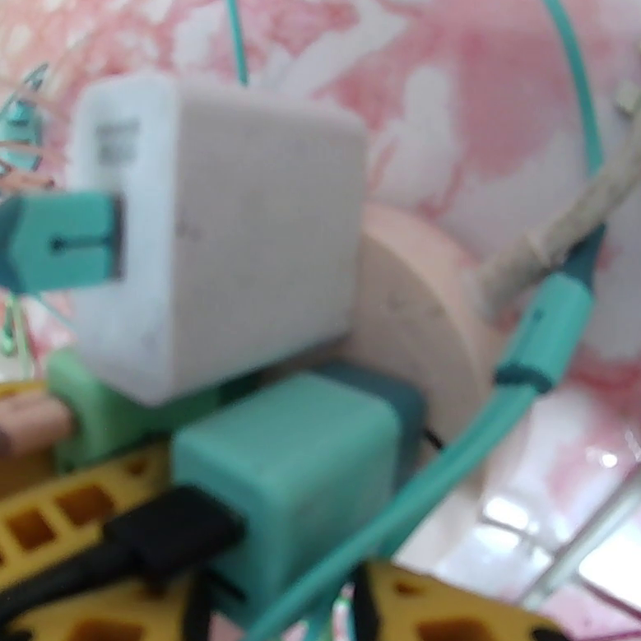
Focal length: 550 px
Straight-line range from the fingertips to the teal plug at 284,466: 0.031 m.
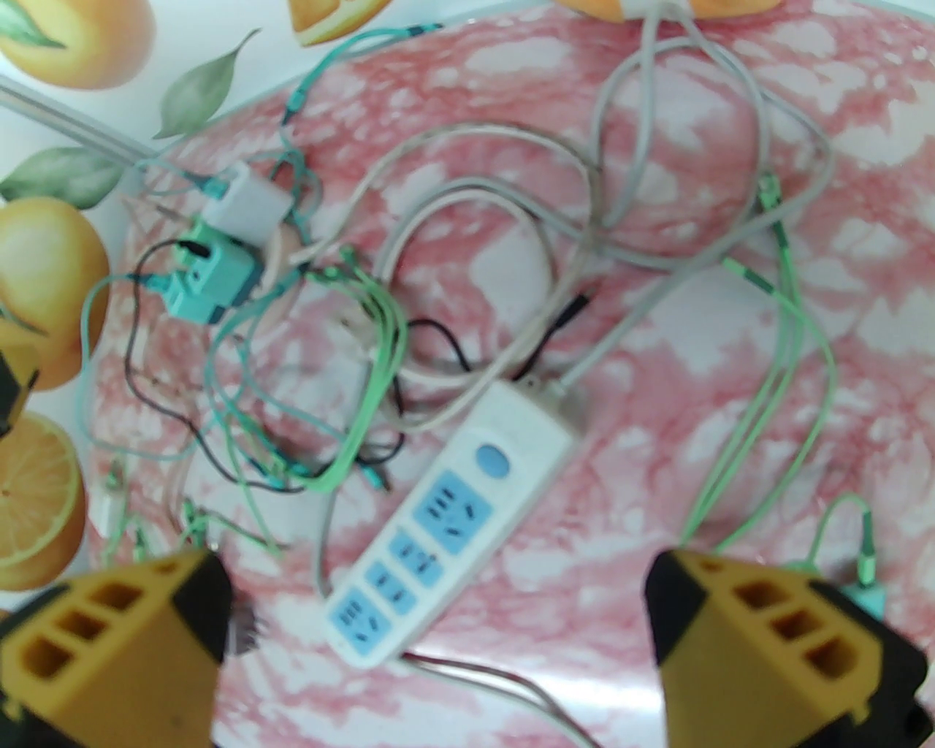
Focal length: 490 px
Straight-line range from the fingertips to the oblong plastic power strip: 0.146 m.
